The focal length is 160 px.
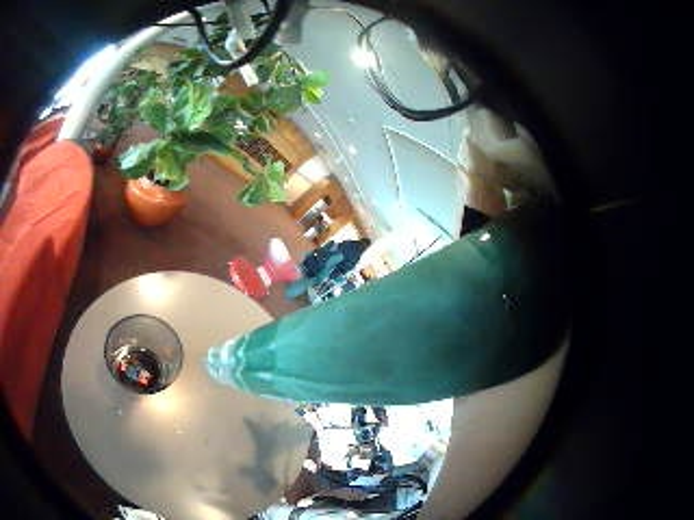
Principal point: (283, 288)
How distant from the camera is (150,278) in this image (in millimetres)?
460

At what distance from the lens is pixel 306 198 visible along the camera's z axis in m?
6.169

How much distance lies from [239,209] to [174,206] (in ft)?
7.497

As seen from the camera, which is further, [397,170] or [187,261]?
[397,170]

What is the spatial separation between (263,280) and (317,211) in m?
5.854

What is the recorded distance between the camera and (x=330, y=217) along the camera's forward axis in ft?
20.576

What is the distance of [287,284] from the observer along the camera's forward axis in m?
2.929

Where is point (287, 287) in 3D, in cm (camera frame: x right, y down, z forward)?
(7.4, -2.2, 284.3)

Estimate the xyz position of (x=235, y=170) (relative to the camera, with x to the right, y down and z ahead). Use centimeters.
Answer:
(-166.7, -414.0, 475.3)

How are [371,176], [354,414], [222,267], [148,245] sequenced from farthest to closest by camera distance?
[371,176], [222,267], [148,245], [354,414]

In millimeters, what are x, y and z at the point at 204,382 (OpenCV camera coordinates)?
(-234, 283, 415)

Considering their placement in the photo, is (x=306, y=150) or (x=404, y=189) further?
(x=306, y=150)

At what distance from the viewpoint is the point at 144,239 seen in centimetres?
121.0

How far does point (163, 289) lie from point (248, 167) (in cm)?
170.1

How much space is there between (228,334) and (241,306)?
16.3 cm

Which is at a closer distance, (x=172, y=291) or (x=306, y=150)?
(x=172, y=291)

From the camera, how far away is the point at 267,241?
3397 mm

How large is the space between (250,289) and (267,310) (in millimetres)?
738

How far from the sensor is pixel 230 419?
1.293ft

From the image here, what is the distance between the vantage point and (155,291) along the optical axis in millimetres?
452

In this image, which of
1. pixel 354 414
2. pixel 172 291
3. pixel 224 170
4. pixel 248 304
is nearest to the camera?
pixel 354 414

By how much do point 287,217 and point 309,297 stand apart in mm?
4326

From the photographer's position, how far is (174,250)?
1465 mm
